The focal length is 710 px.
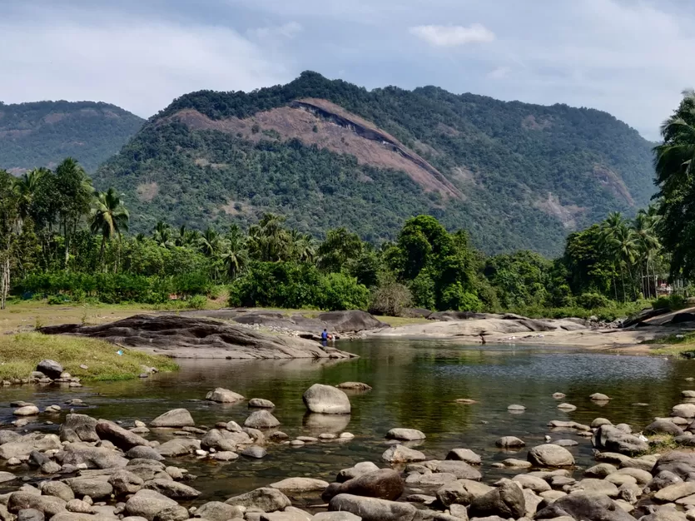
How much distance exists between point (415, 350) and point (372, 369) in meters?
16.3

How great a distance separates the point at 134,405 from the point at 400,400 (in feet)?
29.9

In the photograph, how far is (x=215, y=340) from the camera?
42334 mm

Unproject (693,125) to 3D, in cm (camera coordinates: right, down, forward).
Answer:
(3240, -1269, 6819)

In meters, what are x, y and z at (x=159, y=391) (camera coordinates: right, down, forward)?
(-6.98, 4.85, 25.99)

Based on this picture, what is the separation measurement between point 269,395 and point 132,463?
12014mm

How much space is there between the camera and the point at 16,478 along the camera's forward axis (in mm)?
12665

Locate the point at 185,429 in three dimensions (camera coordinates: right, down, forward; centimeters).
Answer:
(-425, 440, 1834)

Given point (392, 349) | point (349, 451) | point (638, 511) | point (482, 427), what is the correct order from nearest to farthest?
point (638, 511) < point (349, 451) < point (482, 427) < point (392, 349)

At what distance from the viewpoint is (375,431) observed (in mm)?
18756

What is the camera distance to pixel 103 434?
16.1 metres

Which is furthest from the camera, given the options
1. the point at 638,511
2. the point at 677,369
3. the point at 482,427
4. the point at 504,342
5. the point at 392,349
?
the point at 504,342

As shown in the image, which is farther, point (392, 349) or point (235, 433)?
point (392, 349)

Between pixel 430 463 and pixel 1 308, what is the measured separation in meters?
64.3

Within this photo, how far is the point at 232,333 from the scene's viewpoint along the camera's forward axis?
43.2 meters

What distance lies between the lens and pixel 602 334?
218 feet

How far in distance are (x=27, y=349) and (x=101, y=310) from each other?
4198 cm

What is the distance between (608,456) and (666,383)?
1714 cm

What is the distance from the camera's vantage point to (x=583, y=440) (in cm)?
1753

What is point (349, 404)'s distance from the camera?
74.5ft

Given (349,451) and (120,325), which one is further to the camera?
(120,325)

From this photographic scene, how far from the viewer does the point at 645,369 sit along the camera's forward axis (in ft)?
120

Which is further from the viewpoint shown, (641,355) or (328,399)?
(641,355)
